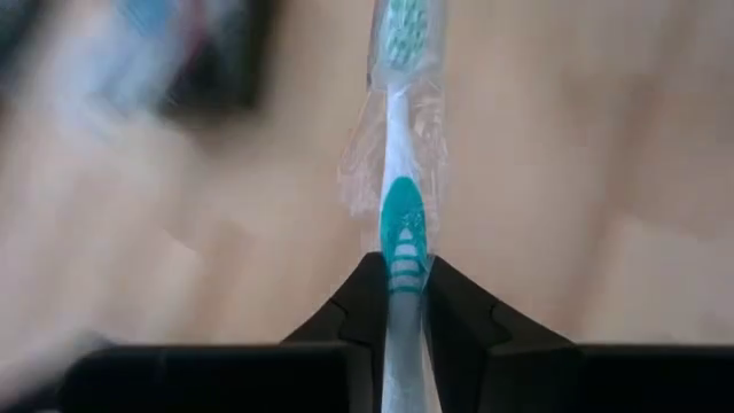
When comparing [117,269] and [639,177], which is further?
[117,269]

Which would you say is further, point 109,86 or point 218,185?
point 109,86

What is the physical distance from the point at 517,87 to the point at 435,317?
169 millimetres

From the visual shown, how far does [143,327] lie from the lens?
24.3 cm

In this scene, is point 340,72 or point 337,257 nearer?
point 337,257

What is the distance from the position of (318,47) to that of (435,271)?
8.18 inches

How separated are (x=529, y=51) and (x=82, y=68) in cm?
34.9

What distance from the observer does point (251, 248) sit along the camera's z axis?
23.3 cm

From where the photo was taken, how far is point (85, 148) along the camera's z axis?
11.42 inches

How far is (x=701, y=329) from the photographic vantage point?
0.542 feet

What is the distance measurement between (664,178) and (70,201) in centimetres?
39.0

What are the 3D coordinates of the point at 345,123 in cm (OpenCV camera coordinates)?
(-1.5, -5.4, 23.3)

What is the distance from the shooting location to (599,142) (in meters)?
0.191

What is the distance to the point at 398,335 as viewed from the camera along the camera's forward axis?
97mm

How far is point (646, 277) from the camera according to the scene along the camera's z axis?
175mm

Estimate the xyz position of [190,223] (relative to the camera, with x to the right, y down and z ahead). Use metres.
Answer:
(-0.121, 0.009, 0.249)

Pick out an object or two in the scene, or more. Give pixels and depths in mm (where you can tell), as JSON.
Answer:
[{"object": "toothbrush", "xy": [400, 172]}, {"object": "teal grip", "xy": [400, 248], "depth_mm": 100}]

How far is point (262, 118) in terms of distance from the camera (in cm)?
25.0
